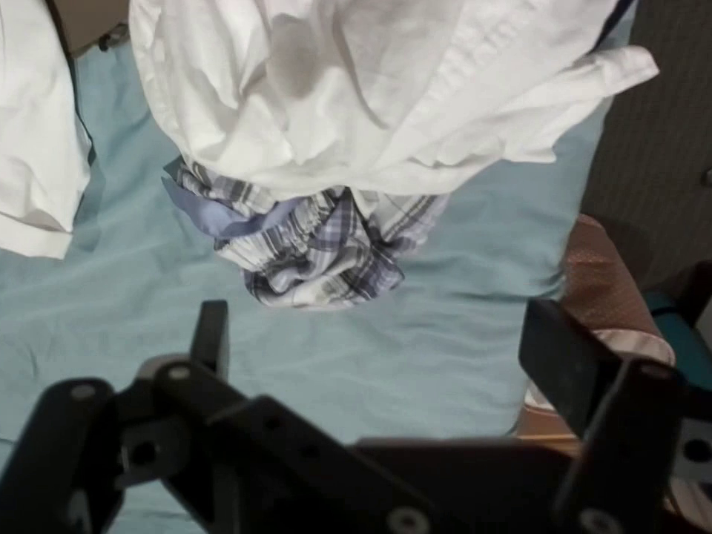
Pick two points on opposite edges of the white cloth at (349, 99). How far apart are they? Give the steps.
Actual size ≈ 33.9 cm
Opposite edges: (147, 99), (601, 99)
Size in the image = 601 - 147 = 454 px
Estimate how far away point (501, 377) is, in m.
0.754
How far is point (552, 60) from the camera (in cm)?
32.9
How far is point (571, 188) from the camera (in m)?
0.534
